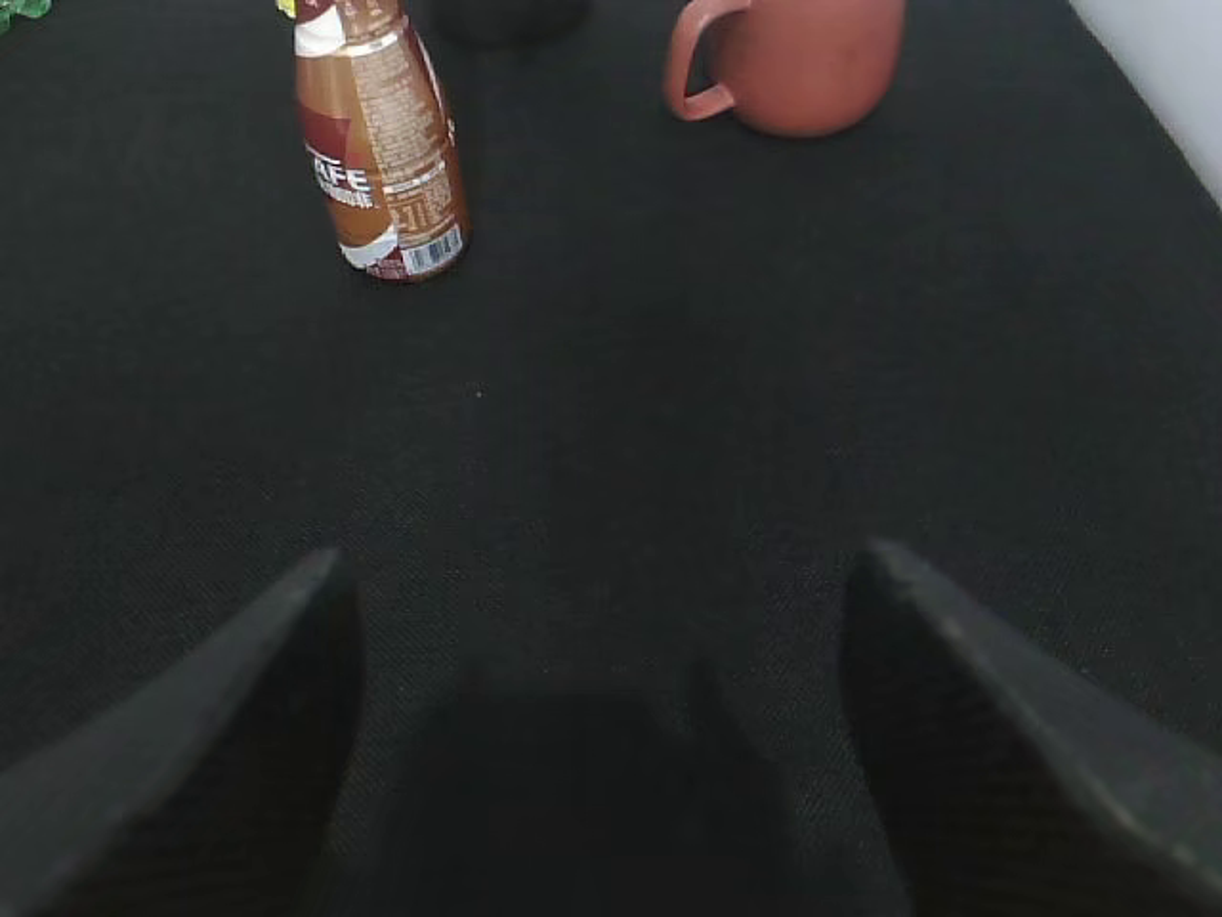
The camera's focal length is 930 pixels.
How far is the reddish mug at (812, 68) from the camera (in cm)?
34.1
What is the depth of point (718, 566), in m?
0.251
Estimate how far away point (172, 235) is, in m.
0.343
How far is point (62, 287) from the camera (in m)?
0.329
